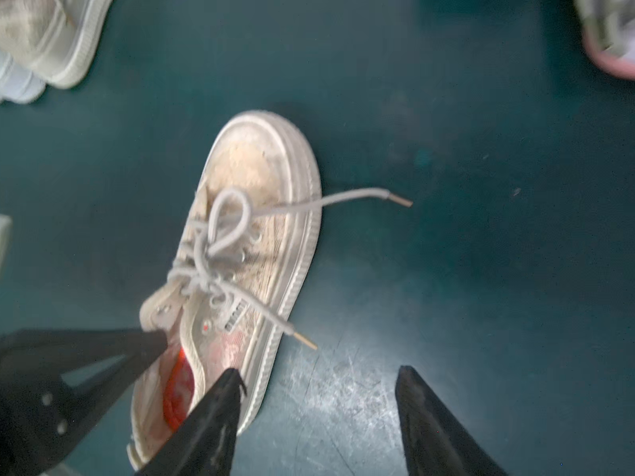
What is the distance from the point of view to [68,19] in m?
0.30

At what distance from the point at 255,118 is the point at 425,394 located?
0.622 feet

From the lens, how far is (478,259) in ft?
0.64

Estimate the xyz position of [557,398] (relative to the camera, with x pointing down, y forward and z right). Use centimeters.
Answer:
(9.5, 17.6, 15.2)

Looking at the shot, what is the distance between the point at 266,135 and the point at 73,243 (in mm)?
293

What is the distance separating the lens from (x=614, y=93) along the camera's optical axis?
18.1 centimetres

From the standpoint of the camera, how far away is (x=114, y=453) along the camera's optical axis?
0.27 m

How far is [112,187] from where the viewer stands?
30.2cm

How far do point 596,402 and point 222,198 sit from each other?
0.874 ft

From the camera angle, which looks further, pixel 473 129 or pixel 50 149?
pixel 50 149

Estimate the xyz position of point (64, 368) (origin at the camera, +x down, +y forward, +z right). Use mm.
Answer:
(68, 146, -143)

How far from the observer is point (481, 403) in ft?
0.61

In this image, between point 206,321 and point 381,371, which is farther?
point 381,371

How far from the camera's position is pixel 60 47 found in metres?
0.30

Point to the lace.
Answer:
[329,200]

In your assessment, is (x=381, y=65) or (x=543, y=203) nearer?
(x=543, y=203)

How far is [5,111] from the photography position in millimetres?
381

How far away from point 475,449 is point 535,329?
0.512ft
